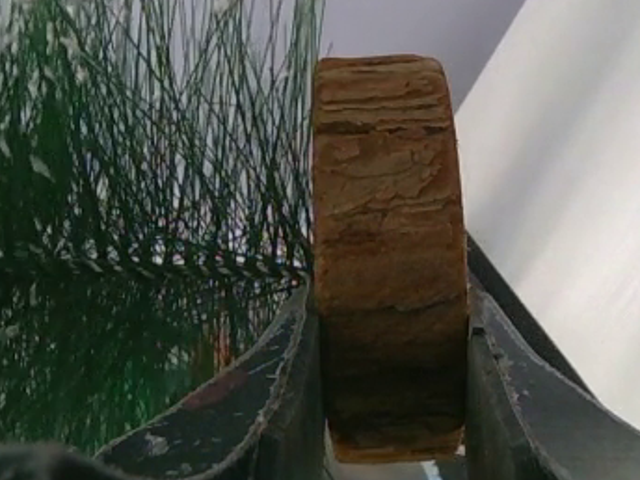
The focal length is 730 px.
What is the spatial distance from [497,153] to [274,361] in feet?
2.060

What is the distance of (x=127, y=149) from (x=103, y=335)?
0.041 meters

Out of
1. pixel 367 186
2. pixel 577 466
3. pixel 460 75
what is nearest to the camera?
pixel 577 466

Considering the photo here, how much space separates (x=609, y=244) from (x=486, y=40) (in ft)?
1.345

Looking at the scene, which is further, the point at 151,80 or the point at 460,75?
the point at 460,75

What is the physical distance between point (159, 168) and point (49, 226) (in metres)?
0.027

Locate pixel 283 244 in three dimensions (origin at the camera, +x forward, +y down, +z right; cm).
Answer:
(16.4, 0.1, -0.8)

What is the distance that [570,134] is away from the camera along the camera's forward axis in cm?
59.8

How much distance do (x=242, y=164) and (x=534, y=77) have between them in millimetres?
585

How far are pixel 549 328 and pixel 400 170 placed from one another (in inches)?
17.38

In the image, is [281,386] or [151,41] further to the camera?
[151,41]

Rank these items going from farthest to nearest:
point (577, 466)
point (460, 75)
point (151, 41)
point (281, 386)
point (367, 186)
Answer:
point (460, 75), point (151, 41), point (367, 186), point (281, 386), point (577, 466)

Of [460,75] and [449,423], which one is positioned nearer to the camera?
[449,423]

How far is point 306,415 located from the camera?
0.287 ft

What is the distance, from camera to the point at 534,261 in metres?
0.578

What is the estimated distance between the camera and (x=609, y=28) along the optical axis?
0.601 meters

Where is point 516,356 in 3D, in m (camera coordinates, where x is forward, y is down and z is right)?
(0.102, 0.017, 0.028)

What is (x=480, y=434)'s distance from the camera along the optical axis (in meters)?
0.097

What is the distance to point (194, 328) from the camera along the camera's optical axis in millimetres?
167

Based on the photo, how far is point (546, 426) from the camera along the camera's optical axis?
79 mm

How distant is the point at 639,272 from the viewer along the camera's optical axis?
18.50 inches

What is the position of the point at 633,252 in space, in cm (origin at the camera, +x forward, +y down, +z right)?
(48.1, 0.9, 21.6)

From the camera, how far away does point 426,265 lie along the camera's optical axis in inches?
4.85
